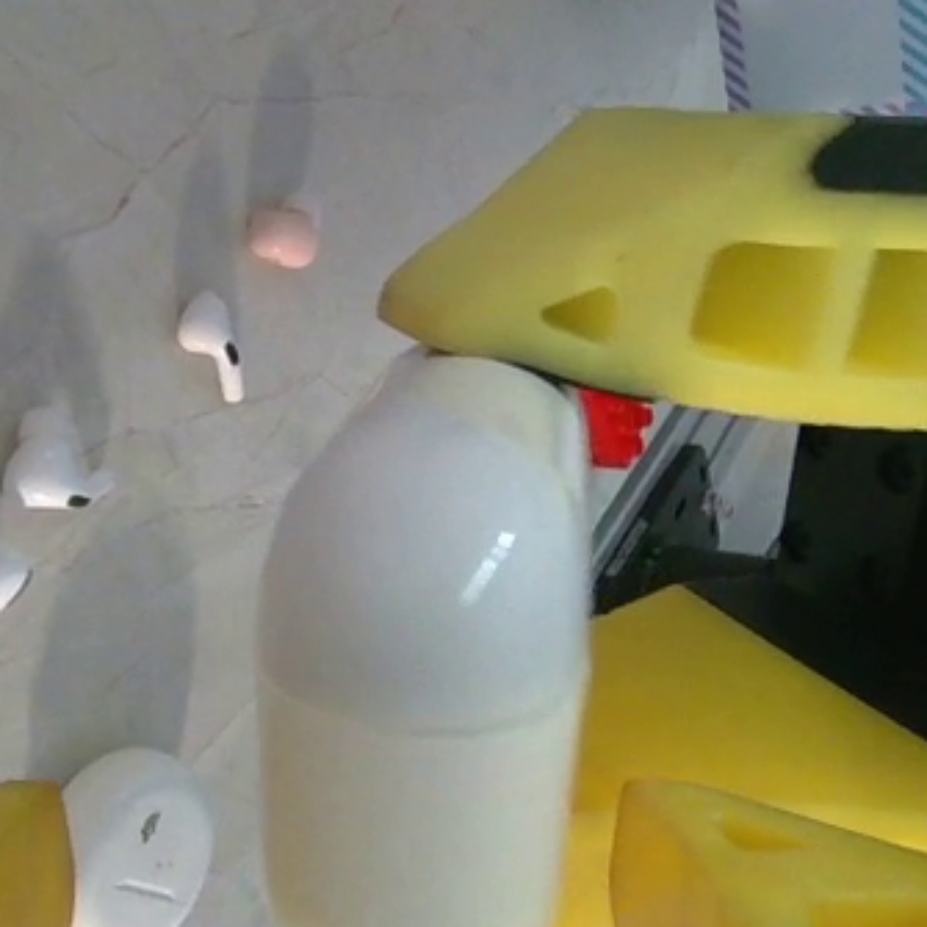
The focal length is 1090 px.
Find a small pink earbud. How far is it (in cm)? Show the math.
Pixel: (286, 233)
Edge pixels: (247, 235), (316, 235)
Size in the image = 316 - 247 = 69 px
Actual size ≈ 2.0 cm
Distance from the camera = focal length · actual size / size in the image = 1090 · 2.0 / 69 = 31.6 cm
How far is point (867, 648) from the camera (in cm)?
14.5
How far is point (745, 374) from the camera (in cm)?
8.8
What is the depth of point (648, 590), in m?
0.511
